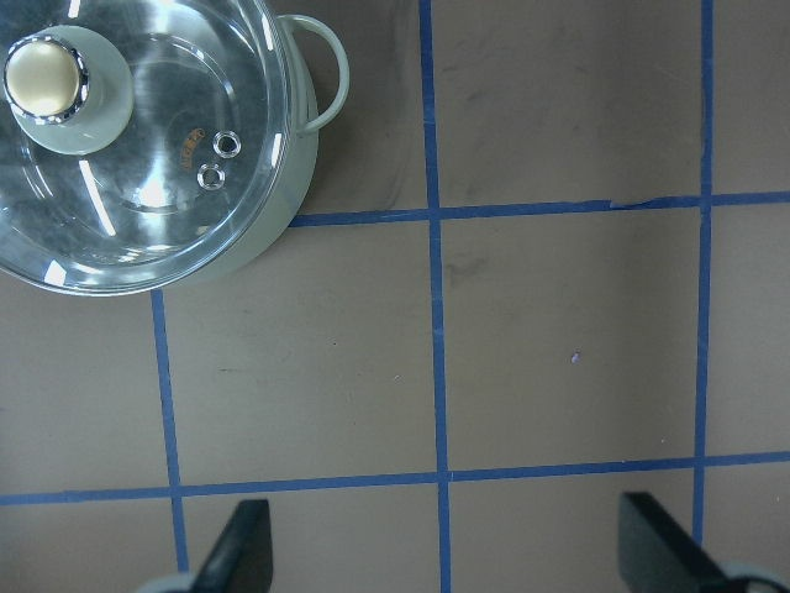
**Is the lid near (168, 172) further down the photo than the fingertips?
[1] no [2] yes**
[1] no

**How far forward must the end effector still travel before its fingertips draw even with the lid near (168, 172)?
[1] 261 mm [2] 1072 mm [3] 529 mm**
[1] 261 mm

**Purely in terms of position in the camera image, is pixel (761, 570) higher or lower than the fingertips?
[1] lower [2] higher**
[1] lower

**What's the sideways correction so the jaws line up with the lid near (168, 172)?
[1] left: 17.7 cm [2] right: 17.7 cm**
[1] left: 17.7 cm

